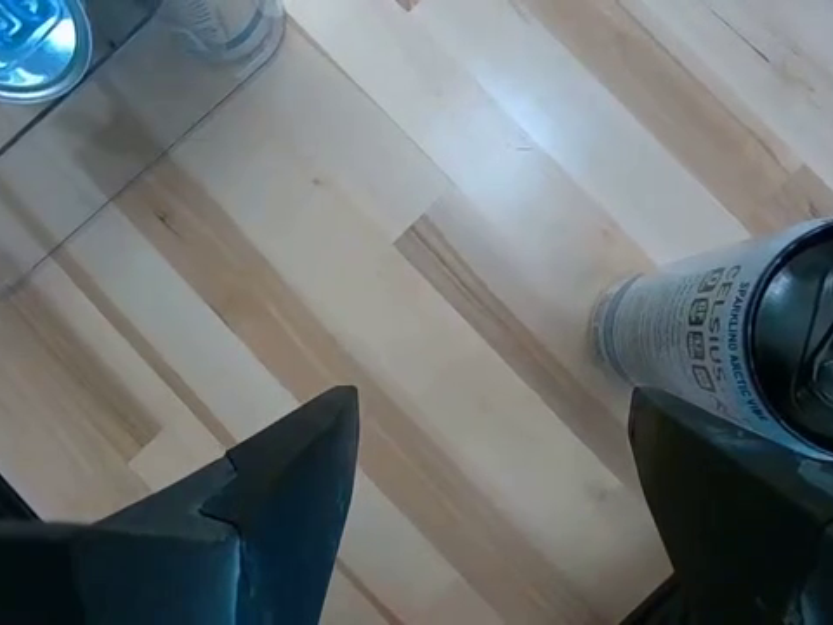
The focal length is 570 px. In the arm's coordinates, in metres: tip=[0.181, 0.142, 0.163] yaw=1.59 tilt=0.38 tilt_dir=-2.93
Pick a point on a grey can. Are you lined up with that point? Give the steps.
Grey can: pixel (780, 330)
Where the gripper would land: (490, 356)
Offset right in the picture ~ 0.064 m
Offset up in the picture ~ 0.015 m
Picture right, in the arm's axes = (cos(yaw), sin(yaw)) = (cos(1.59), sin(1.59)) = (-0.019, 1.000)
Picture up, in the arm's axes = (-sin(yaw), cos(yaw)) = (-1.000, -0.019)
Move = offset right * picture right + offset up * picture up = 0.064 * (-0.019, 1.000) + 0.015 * (-1.000, -0.019) = (-0.016, 0.064) m
New position = tip + move = (0.181, 0.142) + (-0.016, 0.064) = (0.165, 0.206) m
Distance to move = sqrt((-0.016)**2 + 0.064**2) = 0.066 m
Lined up (within 0.02 m)? 0.066 >= 0.02, so no
